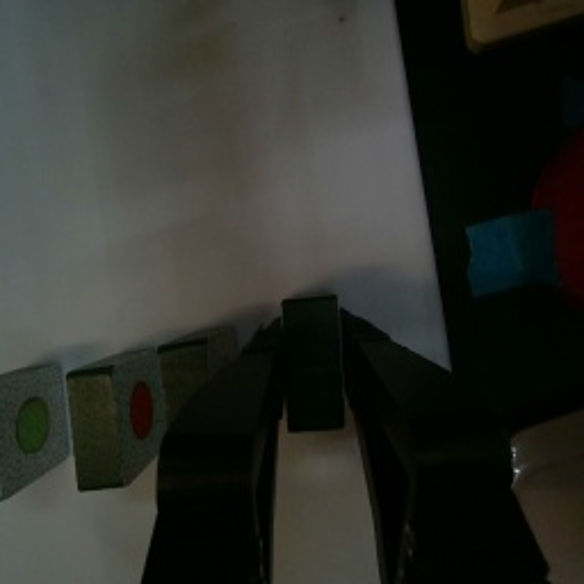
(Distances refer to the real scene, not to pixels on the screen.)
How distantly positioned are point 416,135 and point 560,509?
0.14 metres

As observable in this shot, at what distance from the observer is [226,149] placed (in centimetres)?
16.6

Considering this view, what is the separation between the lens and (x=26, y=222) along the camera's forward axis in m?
0.18

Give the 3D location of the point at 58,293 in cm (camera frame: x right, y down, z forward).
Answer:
(-11.9, 0.0, 17.8)

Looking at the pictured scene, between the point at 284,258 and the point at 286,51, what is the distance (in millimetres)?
71

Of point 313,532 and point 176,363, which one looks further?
point 313,532

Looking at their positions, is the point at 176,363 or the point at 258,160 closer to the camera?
the point at 176,363

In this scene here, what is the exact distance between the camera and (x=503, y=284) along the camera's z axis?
15.5 centimetres

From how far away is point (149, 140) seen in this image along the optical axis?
0.17 m

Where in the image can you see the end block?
(311, 366)

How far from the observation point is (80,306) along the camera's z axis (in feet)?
0.58

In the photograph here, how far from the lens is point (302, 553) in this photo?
0.17 metres

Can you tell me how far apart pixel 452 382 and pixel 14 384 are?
0.17m

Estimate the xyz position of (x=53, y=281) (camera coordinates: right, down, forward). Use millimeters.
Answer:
(-121, -4, 178)

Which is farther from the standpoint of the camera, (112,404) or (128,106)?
(128,106)

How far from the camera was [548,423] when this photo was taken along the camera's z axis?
0.492 ft

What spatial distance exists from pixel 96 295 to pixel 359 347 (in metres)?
0.14

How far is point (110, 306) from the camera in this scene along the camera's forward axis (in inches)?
6.89
